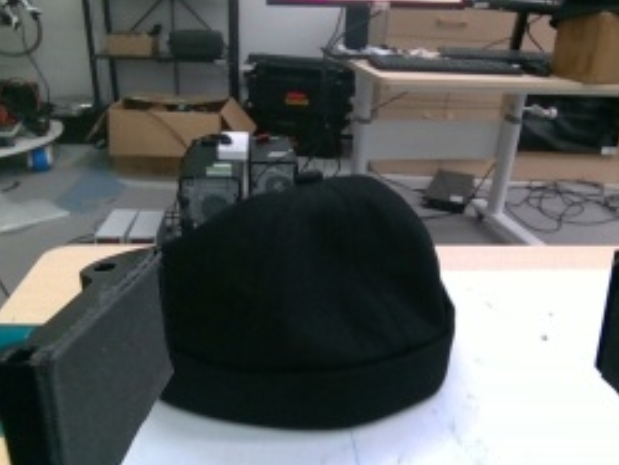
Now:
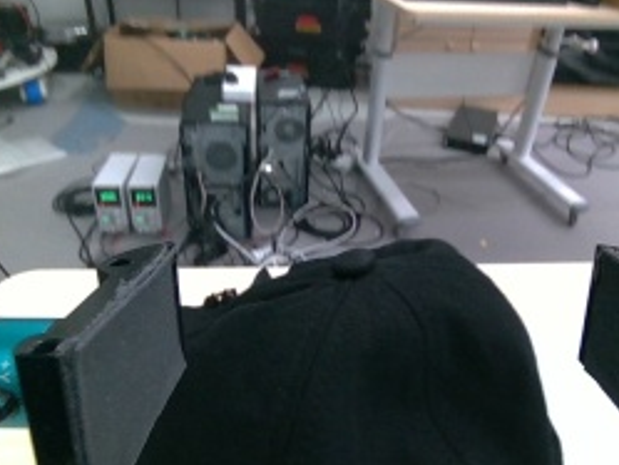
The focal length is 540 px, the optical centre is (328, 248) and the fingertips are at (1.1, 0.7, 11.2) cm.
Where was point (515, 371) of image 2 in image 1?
[414, 244]
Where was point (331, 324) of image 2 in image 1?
[291, 203]
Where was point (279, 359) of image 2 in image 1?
[251, 231]
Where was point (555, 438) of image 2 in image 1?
[444, 294]
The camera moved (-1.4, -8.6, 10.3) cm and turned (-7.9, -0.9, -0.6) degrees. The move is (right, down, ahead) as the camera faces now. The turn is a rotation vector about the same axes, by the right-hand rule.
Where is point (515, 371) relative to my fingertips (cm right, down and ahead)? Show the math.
Same point in image 1: (414, 244)
Lens distortion: small
Without the rotation = (414, 244) rotated by (7.9, 0.9, 0.6) degrees = (424, 170)
Shift in y = 170 − 371 = -201 px
Pixels from centre = 170 − 248 = -78 px
Depth = (focal length × move down − pixels from centre × move ahead) ÷ shift = (540 × (-8.6) − (-78) × 10.3) ÷ (-201) = (-4644 − (-803.4)) ÷ (-201) = -3840.6 ÷ (-201) = 19.1 cm
Right of the camera = (x − centre x) × depth ÷ focal length = (515 − 328) × 19.1 ÷ 540 = 6.6 cm
Down from the camera = (y − centre y) × depth ÷ focal length = (371 − 248) × 19.1 ÷ 540 = 4.4 cm
Offset = (right, down, depth) − fingertips = (6.6, 4.4, 19.1) − (1.1, 0.7, 11.2) = (5.5, 3.7, 7.9) cm
If I closed now, would that point be between the fingertips? no
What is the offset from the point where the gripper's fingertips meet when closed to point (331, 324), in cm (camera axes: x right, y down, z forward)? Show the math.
Same point in image 1: (291, 203)
Lens distortion: small
Without the rotation = (291, 203) rotated by (7.9, 0.9, 0.6) degrees = (300, 126)
Shift in y = 126 − 324 = -198 px
Pixels from centre = 126 − 248 = -122 px
Depth = (focal length × move down − pixels from centre × move ahead) ÷ shift = (540 × (-8.6) − (-122) × 10.3) ÷ (-198) = (-4644 − (-1256.6)) ÷ (-198) = -3387.4 ÷ (-198) = 17.1 cm
Right of the camera = (x − centre x) × depth ÷ focal length = (331 − 328) × 17.1 ÷ 540 = 0.1 cm
Down from the camera = (y − centre y) × depth ÷ focal length = (324 − 248) × 17.1 ÷ 540 = 2.4 cm
Offset = (right, down, depth) − fingertips = (0.1, 2.4, 17.1) − (1.1, 0.7, 11.2) = (-1.0, 1.7, 5.9) cm
If I closed now, would that point be between the fingertips? no
